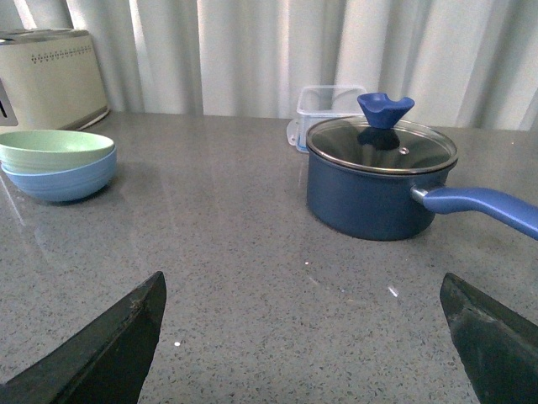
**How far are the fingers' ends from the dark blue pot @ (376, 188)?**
26.0 centimeters

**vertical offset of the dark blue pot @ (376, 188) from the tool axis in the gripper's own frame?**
down: 8.4 centimeters

